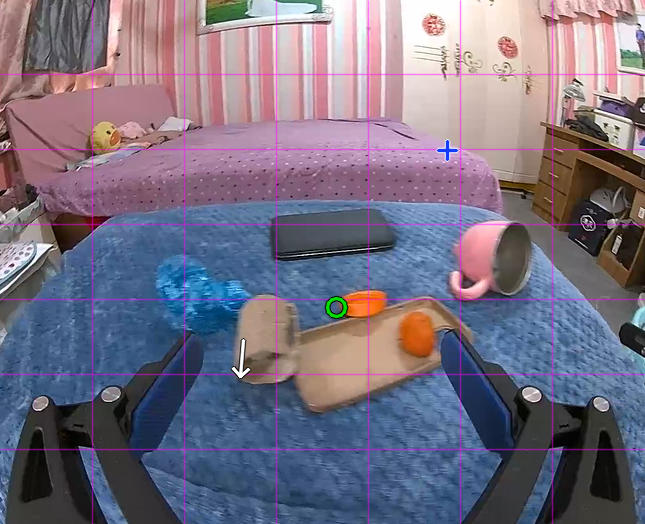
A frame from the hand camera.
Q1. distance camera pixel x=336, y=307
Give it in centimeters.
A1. 27.6 centimeters

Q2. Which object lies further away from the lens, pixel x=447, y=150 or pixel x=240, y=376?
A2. Pixel x=447, y=150

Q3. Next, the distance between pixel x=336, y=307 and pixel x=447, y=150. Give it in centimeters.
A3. 103.9 centimeters

